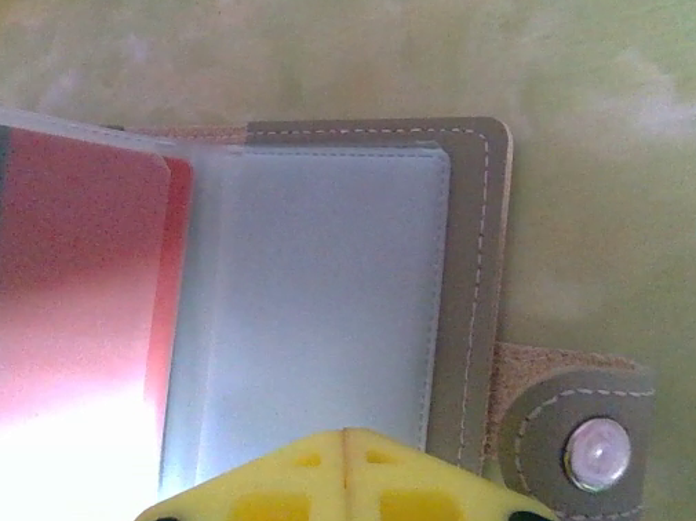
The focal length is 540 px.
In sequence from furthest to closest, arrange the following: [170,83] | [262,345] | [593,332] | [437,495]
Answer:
[170,83], [262,345], [593,332], [437,495]

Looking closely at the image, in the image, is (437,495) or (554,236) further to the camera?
(554,236)

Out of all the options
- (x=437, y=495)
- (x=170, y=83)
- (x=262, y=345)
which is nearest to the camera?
(x=437, y=495)

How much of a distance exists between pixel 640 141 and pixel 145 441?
0.387 ft

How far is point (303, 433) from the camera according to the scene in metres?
0.11

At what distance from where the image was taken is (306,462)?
0.08 meters

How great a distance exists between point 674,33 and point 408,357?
72 millimetres

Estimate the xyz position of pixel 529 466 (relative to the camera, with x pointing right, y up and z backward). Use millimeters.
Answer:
(28, -32, -84)

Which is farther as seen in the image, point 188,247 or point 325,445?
point 188,247

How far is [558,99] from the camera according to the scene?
9.7cm

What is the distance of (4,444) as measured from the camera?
0.342 feet

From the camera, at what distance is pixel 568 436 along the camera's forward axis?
0.08 metres

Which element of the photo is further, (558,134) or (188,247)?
(188,247)

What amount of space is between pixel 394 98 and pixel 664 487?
0.279 feet

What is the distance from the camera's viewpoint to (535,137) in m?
0.10

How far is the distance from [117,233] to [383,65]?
67mm

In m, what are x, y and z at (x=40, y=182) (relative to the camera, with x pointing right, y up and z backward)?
(-0.061, 0.015, -0.104)

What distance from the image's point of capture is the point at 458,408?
3.88 inches

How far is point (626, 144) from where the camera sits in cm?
9.2

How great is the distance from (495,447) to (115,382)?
0.08 m

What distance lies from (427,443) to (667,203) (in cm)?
5.9

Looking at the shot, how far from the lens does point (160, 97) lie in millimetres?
140

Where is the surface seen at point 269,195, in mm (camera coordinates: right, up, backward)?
(-17, 14, -113)
